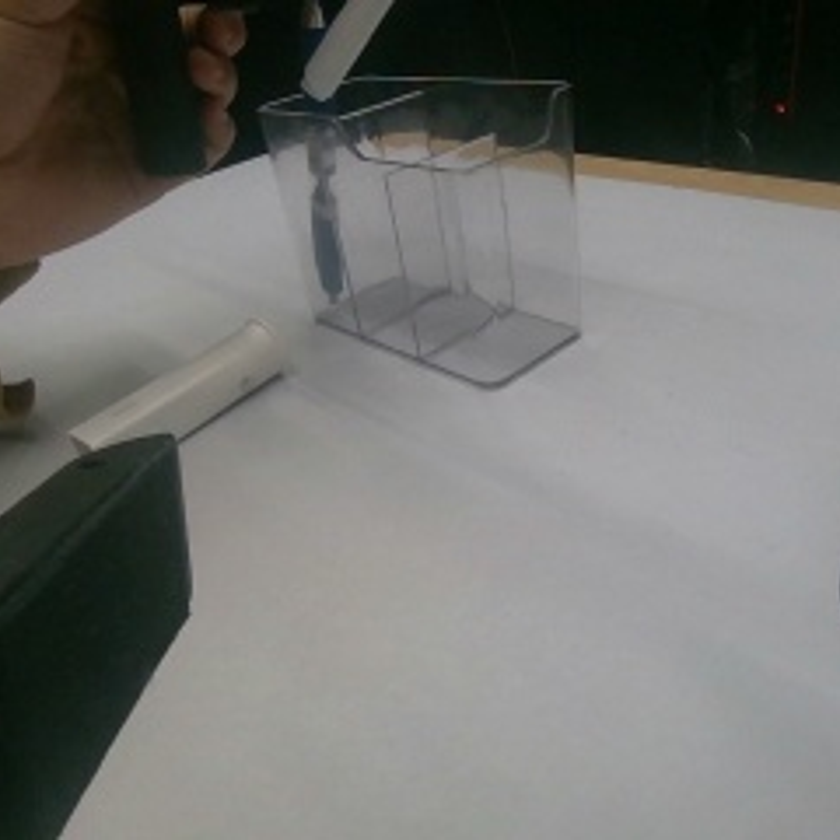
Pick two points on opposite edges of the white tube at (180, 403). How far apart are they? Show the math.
Actual span ≈ 2.2 cm
Edges: (165, 377), (194, 425)
Apparent span = sqrt((194 - 165)^2 + (425 - 377)^2) = 56 px
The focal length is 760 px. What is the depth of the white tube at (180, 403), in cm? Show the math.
Depth = focal length * actual span / apparent span = 760 * 2.2 / 56 = 29.9 cm
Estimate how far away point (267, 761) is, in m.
0.176
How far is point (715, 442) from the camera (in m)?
0.250
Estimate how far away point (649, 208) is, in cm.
44.3
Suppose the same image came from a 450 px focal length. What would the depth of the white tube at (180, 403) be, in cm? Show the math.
Depth = focal length * actual span / apparent span = 450 * 2.2 / 56 = 17.7 cm
